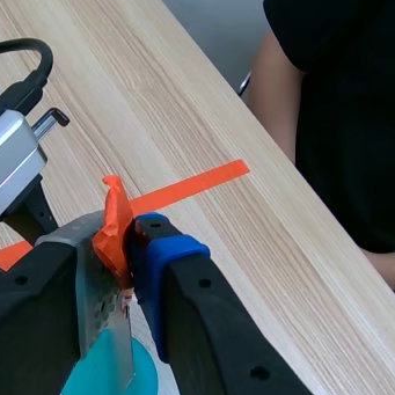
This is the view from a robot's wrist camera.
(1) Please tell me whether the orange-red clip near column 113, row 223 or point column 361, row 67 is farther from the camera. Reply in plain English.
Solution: Point column 361, row 67 is farther.
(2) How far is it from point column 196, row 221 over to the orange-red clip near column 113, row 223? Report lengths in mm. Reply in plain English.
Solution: Roughly 358 mm in a straight line.
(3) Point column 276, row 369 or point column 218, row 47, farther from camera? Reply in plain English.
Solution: Point column 218, row 47 is the farther one.
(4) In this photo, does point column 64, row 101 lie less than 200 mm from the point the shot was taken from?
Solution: Nope.
